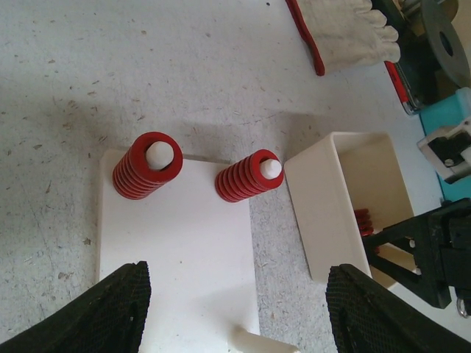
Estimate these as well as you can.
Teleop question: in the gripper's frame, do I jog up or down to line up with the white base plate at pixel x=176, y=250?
Move the gripper down.
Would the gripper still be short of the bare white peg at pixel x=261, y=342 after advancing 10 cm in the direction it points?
No.
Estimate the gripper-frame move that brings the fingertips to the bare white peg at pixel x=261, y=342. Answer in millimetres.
It's 13 mm right, 108 mm down and 53 mm forward.
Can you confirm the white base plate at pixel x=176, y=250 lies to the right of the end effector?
No.
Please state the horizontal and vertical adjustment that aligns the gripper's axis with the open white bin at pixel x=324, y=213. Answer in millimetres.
You'd move 77 mm right and 75 mm down.
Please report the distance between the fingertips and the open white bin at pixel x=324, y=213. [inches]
roughly 7.6 in
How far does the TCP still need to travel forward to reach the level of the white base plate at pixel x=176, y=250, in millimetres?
The white base plate at pixel x=176, y=250: 93 mm.
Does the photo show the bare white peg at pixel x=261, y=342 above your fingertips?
No.
